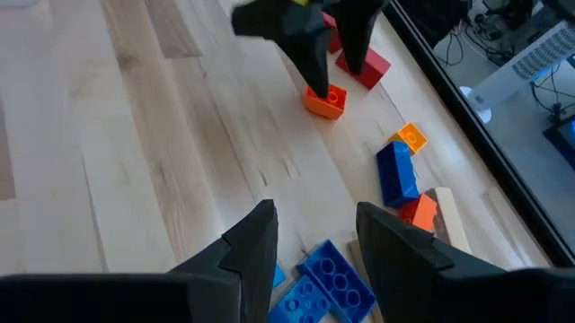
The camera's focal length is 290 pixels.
[request] I'm teleoperating. How do I nudge the gripper in its own frame to get to the blue block near <326, 266>?
[reply] Right 18 millimeters; down 112 millimeters; forward 103 millimeters.
